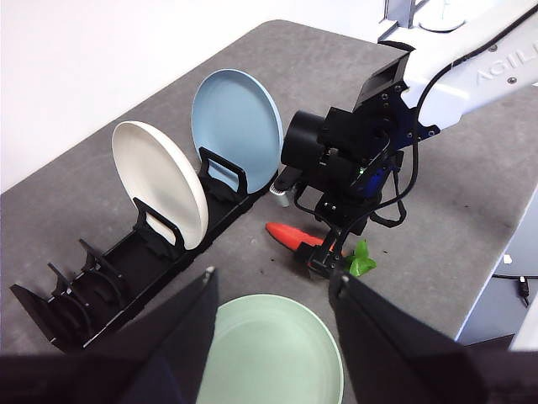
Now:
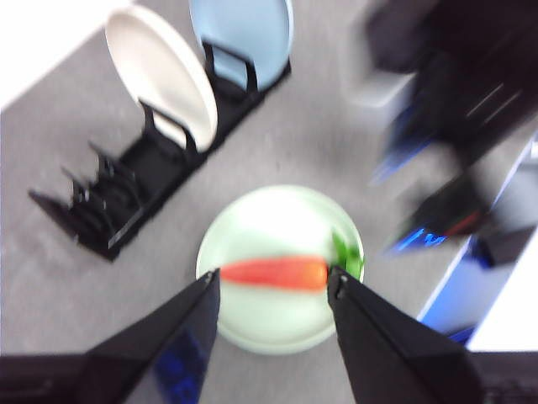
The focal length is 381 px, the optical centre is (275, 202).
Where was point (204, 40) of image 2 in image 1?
[201, 150]
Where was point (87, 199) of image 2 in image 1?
[68, 295]
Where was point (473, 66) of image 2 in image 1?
moved
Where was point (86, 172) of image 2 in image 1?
[71, 268]
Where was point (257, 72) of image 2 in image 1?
[248, 181]
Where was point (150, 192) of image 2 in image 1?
[133, 291]
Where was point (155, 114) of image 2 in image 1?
[148, 214]
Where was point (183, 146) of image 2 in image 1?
[172, 246]
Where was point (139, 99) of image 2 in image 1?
[135, 200]
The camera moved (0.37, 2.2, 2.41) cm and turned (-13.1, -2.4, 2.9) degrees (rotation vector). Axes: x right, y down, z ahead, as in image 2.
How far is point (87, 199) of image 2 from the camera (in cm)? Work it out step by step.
Match in image 1: (68, 295)
Lens distortion: small
With the camera's turn undone = (68, 295) rotated by (13.1, 2.4, -2.9) degrees = (97, 214)
Disparity in y = 214 - 199 = 15 px
Pixels from centre = 214 - 202 = 12 px
Depth = (focal length * move down - pixels from centre * move ahead) / disparity = (381 * 2.2 - 12 * 2.41) / 15 = (838.2 - 28.92) / 15 = 809.28 / 15 = 54.0 cm
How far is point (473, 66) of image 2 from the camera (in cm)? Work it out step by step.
Match in image 1: it moved, so can't triangulate
Estimated depth: about 21.0 cm
